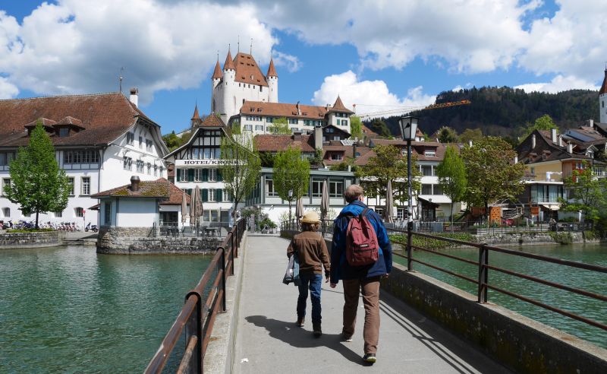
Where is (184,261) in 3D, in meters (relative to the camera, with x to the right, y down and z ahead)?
(-7.64, 4.76, 30.00)

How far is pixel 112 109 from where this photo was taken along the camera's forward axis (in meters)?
52.4

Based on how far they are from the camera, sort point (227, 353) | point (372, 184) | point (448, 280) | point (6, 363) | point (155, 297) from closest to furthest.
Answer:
point (227, 353) → point (6, 363) → point (155, 297) → point (448, 280) → point (372, 184)

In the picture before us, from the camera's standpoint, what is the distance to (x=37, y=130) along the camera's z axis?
139 feet

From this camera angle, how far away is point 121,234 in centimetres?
3281

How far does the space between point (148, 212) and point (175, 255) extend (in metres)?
3.67

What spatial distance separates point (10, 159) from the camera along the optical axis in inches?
1875

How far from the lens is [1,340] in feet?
41.0

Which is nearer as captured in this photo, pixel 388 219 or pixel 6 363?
pixel 6 363

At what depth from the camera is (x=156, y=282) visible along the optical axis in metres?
21.5

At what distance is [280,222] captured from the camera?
4550cm

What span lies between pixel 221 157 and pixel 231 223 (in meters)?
7.56

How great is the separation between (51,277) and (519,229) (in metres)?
40.7

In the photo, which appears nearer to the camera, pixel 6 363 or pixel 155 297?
pixel 6 363

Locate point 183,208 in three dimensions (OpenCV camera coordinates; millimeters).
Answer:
(-9213, 1657, 35719)

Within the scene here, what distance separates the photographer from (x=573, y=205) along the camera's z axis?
165 ft

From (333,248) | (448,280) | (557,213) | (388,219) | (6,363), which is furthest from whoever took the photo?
(557,213)

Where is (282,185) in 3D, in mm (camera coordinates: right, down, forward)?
(-1949, -106, 43562)

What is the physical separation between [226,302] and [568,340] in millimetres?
3985

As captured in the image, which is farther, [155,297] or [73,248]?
[73,248]

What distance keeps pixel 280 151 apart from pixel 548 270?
31.6 metres

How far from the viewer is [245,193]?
46219mm

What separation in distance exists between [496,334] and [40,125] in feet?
153
